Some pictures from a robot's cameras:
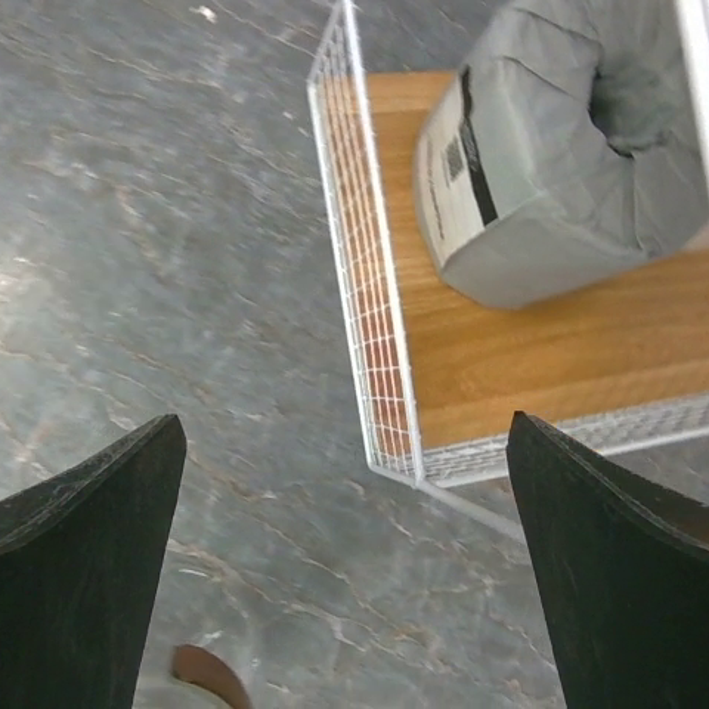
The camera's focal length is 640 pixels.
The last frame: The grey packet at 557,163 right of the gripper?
Yes.
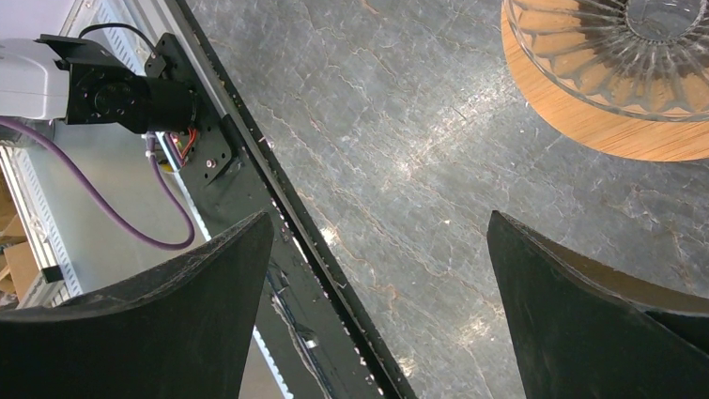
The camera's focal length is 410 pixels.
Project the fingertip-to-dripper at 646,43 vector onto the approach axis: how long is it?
~0.052 metres.
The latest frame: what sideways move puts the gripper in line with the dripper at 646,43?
0.101 metres right.
